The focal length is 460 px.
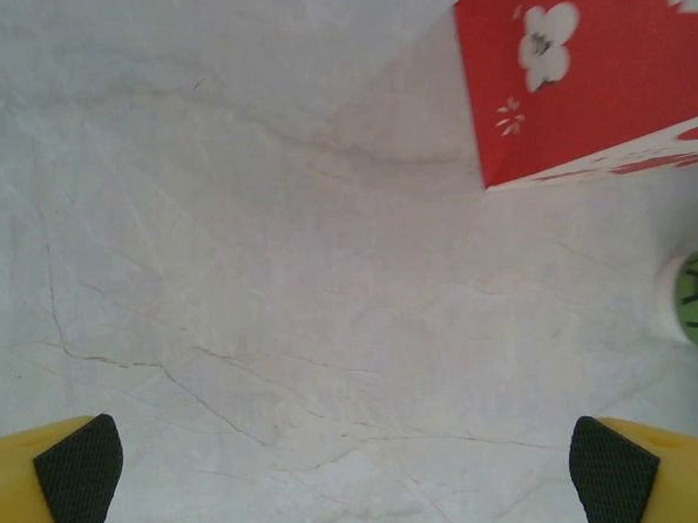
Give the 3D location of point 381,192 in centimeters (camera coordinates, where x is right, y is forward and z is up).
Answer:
(1.7, 23.7, 3.5)

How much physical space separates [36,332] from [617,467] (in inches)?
7.55

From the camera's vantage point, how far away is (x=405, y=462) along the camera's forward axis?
232 millimetres

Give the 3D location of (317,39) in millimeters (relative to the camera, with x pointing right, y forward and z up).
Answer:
(-16, 229, 111)

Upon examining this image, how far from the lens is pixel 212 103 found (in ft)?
0.678

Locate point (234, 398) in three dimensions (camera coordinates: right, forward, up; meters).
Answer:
(-0.051, 0.201, -0.060)

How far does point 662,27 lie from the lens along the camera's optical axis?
166mm

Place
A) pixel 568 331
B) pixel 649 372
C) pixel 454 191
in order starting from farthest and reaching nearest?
pixel 649 372 > pixel 568 331 > pixel 454 191

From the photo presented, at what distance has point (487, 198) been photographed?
26.4 cm

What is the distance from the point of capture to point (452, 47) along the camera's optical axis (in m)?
0.261

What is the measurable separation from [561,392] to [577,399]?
0.014 metres

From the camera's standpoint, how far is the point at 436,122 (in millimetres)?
254

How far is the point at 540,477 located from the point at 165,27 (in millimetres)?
305

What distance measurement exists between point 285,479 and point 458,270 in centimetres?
13.7

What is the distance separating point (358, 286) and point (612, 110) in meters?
0.132

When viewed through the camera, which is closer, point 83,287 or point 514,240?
point 83,287

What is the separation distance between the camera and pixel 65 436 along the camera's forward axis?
0.078 m

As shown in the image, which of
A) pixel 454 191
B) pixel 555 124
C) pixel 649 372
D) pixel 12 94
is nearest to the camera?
pixel 12 94

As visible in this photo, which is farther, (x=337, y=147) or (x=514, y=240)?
(x=514, y=240)

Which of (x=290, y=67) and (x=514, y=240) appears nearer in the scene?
(x=290, y=67)

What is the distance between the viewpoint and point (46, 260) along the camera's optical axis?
17.6 cm

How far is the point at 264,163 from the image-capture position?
0.702 ft

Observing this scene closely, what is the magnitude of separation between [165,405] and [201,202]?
0.088 meters
